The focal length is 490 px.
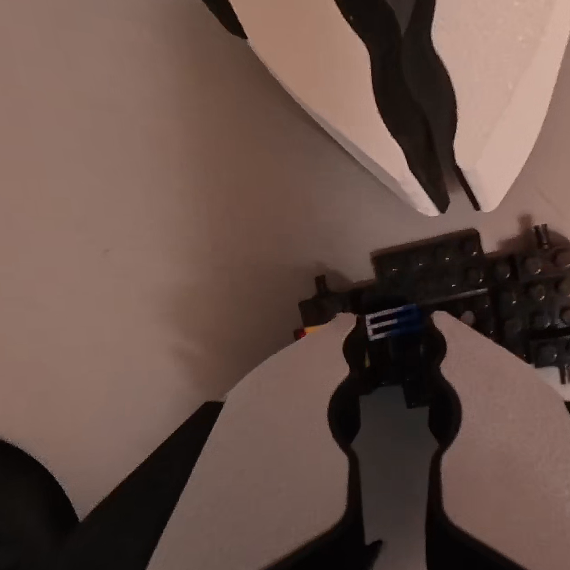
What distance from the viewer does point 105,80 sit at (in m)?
0.184

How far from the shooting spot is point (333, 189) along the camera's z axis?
155mm

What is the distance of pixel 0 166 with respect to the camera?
0.676ft

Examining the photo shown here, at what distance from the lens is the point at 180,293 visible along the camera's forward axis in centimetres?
18.1

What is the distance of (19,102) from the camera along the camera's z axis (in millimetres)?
200

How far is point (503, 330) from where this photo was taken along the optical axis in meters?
0.130

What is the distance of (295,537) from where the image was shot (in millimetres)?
66
